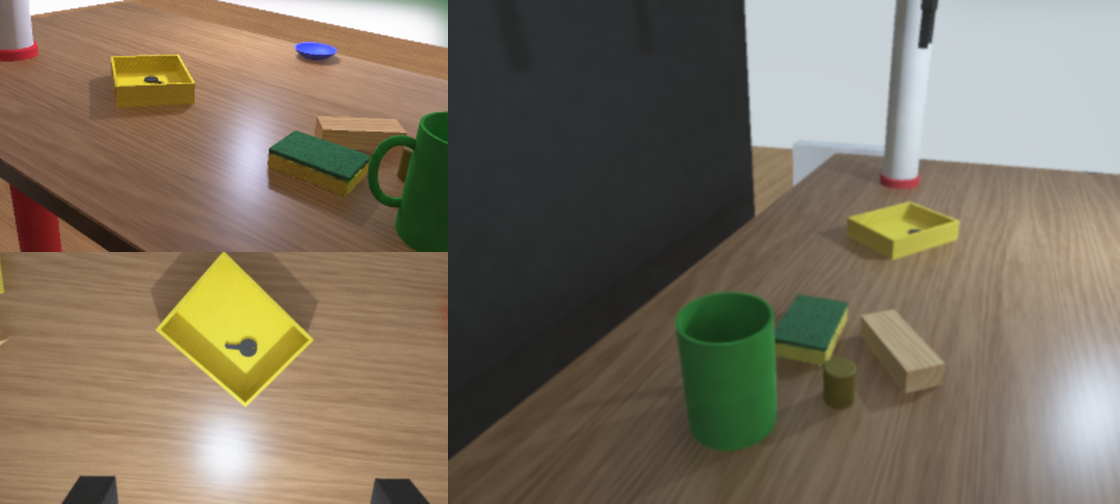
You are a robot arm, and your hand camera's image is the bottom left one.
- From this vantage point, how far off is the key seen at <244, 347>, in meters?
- 0.428 meters
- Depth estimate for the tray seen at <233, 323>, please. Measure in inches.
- 16.6 inches
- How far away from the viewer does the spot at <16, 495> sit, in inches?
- 19.8 inches
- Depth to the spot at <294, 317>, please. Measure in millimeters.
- 422 millimeters
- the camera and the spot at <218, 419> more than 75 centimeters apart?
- no
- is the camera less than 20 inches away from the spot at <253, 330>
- yes
